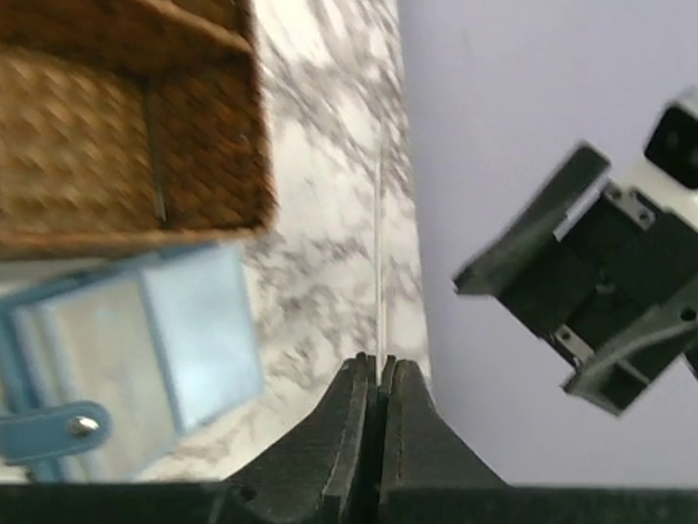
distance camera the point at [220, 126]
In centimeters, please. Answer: 34.1 cm
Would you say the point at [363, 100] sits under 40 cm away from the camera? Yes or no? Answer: no
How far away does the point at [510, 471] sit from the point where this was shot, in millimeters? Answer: 727 mm
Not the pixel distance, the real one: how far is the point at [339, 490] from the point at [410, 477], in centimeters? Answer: 1.0 cm
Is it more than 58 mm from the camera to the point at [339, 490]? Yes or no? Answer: yes
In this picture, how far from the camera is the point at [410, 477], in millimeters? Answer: 79 mm
